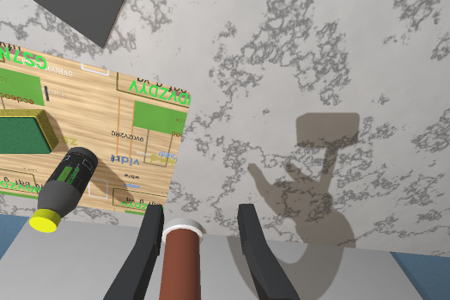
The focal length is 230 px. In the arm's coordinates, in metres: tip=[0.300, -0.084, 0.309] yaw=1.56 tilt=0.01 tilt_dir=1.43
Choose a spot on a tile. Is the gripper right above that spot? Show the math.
Tile: at (83, 0)
Spot straight below the gripper: (197, 84)
Offset right in the image: about -0.120 m
Offset up in the image: about 0.089 m
Image right, in the arm's axes = (cos(yaw), sin(yaw)) = (cos(1.56), sin(1.56)) = (0.011, 1.000)
Image up, in the arm's axes = (-sin(yaw), cos(yaw)) = (-1.000, 0.011)
Move = offset right * image right + offset up * image up = -0.120 * (0.011, 1.000) + 0.089 * (-1.000, 0.011) = (-0.090, -0.119) m
New position = tip + move = (0.300, -0.084) + (-0.090, -0.119) = (0.210, -0.203) m
Distance to move = sqrt((-0.090)^2 + (-0.119)^2) = 0.149 m
Lined up (within 0.02 m)? 0.149 >= 0.02, so no
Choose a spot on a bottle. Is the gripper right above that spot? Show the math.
Bottle: at (63, 189)
Spot straight below the gripper: (197, 84)
Offset right in the image: about -0.176 m
Offset up in the image: about -0.101 m
Image right, in the arm's axes = (cos(yaw), sin(yaw)) = (cos(1.56), sin(1.56)) = (0.011, 1.000)
Image up, in the arm's axes = (-sin(yaw), cos(yaw)) = (-1.000, 0.011)
Move = offset right * image right + offset up * image up = -0.176 * (0.011, 1.000) + (-0.101) * (-1.000, 0.011) = (0.099, -0.177) m
New position = tip + move = (0.300, -0.084) + (0.099, -0.177) = (0.399, -0.261) m
Distance to move = sqrt(0.099^2 + (-0.177)^2) = 0.203 m
Lined up (within 0.02 m)? 0.203 >= 0.02, so no
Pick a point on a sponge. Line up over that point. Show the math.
Sponge: at (15, 131)
Spot straight below the gripper: (197, 84)
Offset right in the image: about -0.246 m
Offset up in the image: about -0.050 m
Image right, in the arm's axes = (cos(yaw), sin(yaw)) = (cos(1.56), sin(1.56)) = (0.011, 1.000)
Image up, in the arm's axes = (-sin(yaw), cos(yaw)) = (-1.000, 0.011)
Move = offset right * image right + offset up * image up = -0.246 * (0.011, 1.000) + (-0.050) * (-1.000, 0.011) = (0.047, -0.247) m
New position = tip + move = (0.300, -0.084) + (0.047, -0.247) = (0.347, -0.331) m
Distance to move = sqrt(0.047^2 + (-0.247)^2) = 0.251 m
Lined up already (within 0.02 m)? 0.251 >= 0.02, so no
